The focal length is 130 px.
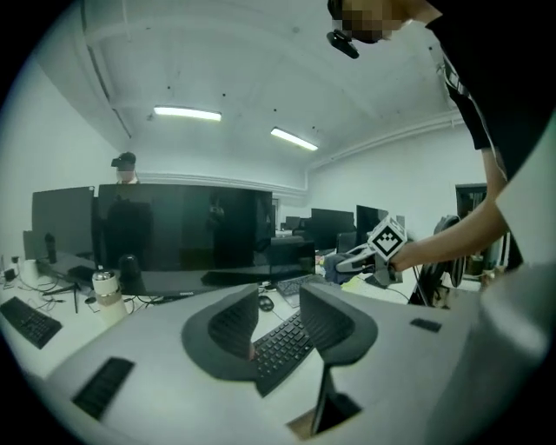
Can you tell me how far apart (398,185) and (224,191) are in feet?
10.522

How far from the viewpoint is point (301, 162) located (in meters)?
4.234

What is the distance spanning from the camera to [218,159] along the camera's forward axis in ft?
9.739

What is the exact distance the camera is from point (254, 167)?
3465 millimetres

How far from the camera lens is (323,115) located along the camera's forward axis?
7.695ft

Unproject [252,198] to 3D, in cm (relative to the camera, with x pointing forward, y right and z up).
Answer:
(45.1, -9.7, 8.1)

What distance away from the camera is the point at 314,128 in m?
2.776

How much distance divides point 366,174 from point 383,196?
708 mm

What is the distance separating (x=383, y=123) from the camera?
2162mm

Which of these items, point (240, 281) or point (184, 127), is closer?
point (240, 281)

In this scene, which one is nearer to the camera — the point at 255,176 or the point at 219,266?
the point at 219,266

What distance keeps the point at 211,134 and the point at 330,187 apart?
3536mm

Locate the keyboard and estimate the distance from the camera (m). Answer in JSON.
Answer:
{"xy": [280, 341], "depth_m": 0.291}

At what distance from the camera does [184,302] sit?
6.4 cm

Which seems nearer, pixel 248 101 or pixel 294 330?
pixel 294 330

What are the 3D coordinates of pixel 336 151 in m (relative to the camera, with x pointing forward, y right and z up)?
(3.312, 1.624, 2.004)

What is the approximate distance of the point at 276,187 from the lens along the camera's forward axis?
3.796 m

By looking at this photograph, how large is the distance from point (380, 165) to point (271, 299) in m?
3.390
